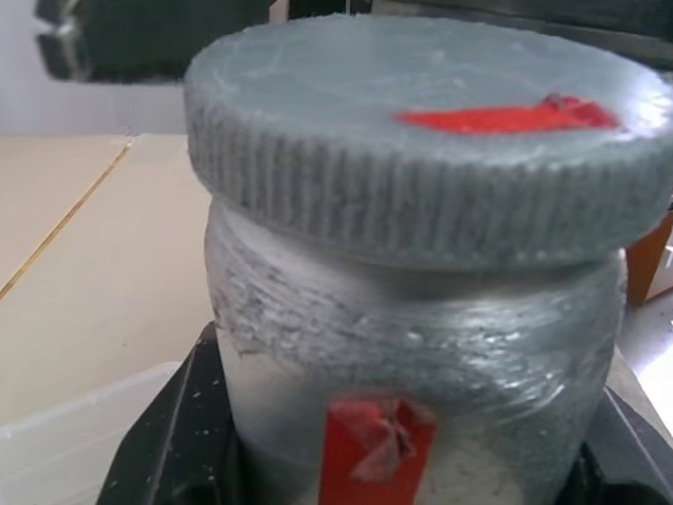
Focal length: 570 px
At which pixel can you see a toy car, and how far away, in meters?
I can't find the toy car in this picture.

